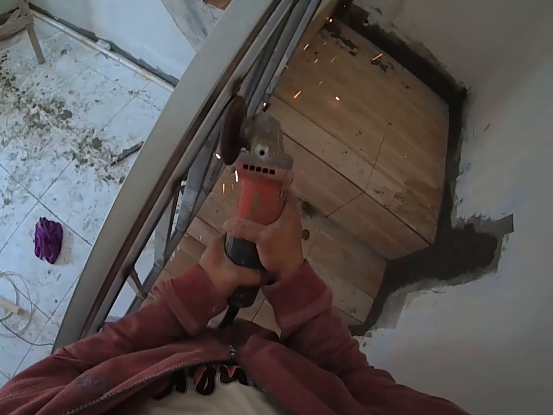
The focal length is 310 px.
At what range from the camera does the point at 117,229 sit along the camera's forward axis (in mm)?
291

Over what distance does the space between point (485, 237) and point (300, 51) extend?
86.0cm

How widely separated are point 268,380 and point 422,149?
1.069 metres

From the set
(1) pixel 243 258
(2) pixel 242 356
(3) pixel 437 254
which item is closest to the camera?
(2) pixel 242 356

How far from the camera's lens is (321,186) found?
0.994m

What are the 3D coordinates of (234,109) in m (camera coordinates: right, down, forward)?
(-0.050, -0.120, 0.366)

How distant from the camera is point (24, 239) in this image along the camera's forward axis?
1362 millimetres

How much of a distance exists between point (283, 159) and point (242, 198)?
67mm

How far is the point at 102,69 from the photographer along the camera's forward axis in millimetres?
1952

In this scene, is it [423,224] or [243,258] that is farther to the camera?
[423,224]

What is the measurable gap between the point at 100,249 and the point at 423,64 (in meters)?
1.465

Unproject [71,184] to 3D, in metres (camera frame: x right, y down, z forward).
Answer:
(-1.215, -0.118, 1.573)

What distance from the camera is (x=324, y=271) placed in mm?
1031

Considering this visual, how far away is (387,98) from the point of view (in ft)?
3.614

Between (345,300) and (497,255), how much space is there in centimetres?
52.9

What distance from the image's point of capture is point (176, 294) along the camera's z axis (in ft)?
1.124

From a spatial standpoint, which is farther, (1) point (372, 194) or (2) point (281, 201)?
(1) point (372, 194)

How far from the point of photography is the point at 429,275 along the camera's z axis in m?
0.881

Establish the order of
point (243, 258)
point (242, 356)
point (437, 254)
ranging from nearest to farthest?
point (242, 356)
point (243, 258)
point (437, 254)

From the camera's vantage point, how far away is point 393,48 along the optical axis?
125.2cm

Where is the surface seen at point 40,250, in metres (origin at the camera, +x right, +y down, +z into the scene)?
(-1.303, 0.275, 1.375)

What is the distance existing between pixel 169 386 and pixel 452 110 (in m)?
1.531

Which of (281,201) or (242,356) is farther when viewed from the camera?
(281,201)
